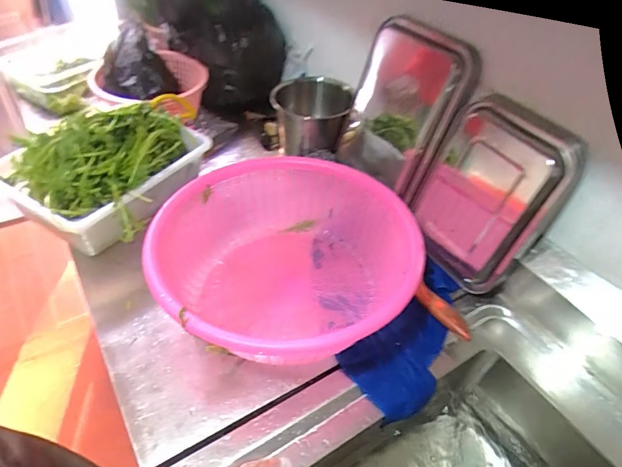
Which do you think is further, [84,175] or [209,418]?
[84,175]

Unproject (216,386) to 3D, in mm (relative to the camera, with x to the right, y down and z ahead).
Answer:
(-124, 200, 568)

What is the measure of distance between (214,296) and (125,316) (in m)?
0.131

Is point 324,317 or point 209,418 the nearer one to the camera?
point 209,418

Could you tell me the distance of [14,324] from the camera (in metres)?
1.580

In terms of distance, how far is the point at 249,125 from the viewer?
1.036m

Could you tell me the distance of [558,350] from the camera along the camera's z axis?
25.36 inches

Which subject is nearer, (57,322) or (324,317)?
(324,317)

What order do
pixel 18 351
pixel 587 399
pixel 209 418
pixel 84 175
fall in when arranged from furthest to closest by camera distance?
pixel 18 351, pixel 84 175, pixel 587 399, pixel 209 418

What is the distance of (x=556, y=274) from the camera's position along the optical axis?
62.7 cm

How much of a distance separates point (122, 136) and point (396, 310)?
569 millimetres

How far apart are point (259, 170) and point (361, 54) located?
67.8cm

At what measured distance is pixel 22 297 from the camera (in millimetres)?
1653

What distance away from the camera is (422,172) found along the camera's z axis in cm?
74.6

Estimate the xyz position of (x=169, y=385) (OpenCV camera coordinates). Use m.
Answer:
(-0.182, 0.196, 0.560)

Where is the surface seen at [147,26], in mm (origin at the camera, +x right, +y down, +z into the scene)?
(-500, -630, 1326)

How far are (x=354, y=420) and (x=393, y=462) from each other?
0.148m

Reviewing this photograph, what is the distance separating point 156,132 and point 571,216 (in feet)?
2.239

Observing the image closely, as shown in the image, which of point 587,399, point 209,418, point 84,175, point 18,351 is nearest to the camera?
point 209,418

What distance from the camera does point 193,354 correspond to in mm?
593

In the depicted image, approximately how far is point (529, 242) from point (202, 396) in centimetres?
50.1

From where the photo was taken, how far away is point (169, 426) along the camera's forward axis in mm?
526

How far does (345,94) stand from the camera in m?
0.865
